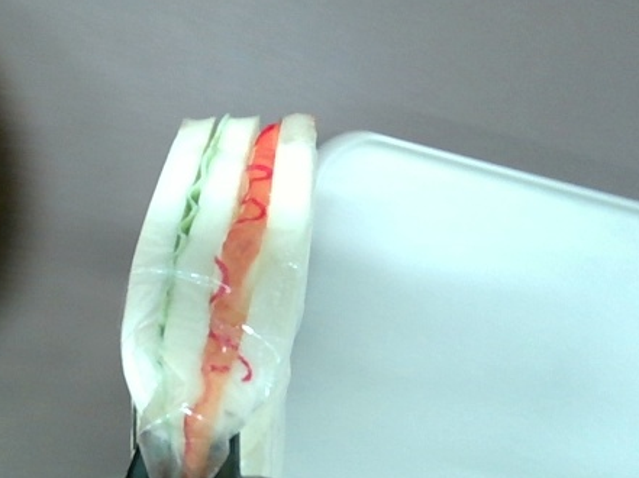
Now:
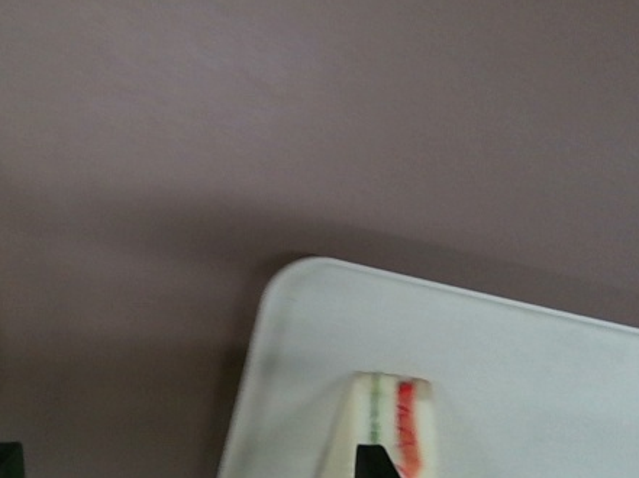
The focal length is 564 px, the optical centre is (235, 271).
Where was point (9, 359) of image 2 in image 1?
[60, 237]
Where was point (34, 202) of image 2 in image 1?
[93, 77]
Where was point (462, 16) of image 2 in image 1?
out of view
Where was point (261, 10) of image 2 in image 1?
out of view
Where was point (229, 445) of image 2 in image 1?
hidden
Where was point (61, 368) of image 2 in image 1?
[110, 248]
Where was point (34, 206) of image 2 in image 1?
[93, 81]
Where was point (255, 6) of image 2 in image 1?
out of view
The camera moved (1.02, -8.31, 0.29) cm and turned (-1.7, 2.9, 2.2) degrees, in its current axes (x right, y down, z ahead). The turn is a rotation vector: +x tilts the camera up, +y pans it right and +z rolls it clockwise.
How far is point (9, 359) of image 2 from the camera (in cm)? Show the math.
Same point in image 1: (60, 237)
Lens distortion: small
With the camera's turn undone = (60, 237) rotated by (1.7, -2.9, -2.2) degrees = (26, 227)
Parallax in y = 227 - 359 = -132 px
Pixels from centre = 227 - 271 = -44 px
Depth = (focal length · move down - pixels from centre · move ahead) / parallax = (564 · (-8.31) - (-44) · 0.29) / (-132) = (-4686.84 - (-12.76)) / (-132) = -4674.08 / (-132) = 35.4 cm
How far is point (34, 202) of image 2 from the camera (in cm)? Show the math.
Same point in image 1: (93, 77)
Lens distortion: small
With the camera's turn undone = (93, 77) rotated by (1.7, -2.9, -2.2) degrees = (53, 61)
Parallax in y = 61 - 202 = -141 px
Pixels from centre = 61 - 271 = -210 px
Depth = (focal length · move down - pixels from centre · move ahead) / parallax = (564 · (-8.31) - (-210) · 0.29) / (-141) = (-4686.84 - (-60.9)) / (-141) = -4625.94 / (-141) = 32.8 cm
